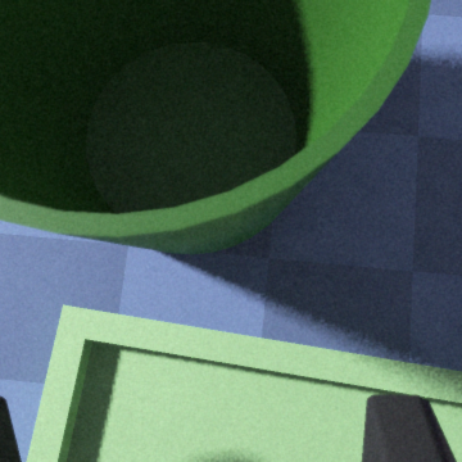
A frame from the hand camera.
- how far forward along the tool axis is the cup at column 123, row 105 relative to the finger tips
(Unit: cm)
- 7.9 centimeters.
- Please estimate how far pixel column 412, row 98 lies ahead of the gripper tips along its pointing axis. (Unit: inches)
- 3.3 inches.
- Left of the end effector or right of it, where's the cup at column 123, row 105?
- Left.
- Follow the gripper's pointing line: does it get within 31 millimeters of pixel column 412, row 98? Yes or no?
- No.
